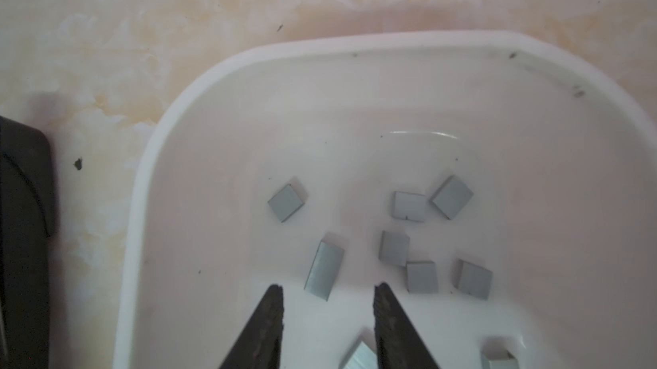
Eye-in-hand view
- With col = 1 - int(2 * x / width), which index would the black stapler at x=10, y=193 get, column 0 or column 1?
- Column 1
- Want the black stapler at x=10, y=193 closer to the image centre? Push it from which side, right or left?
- Left
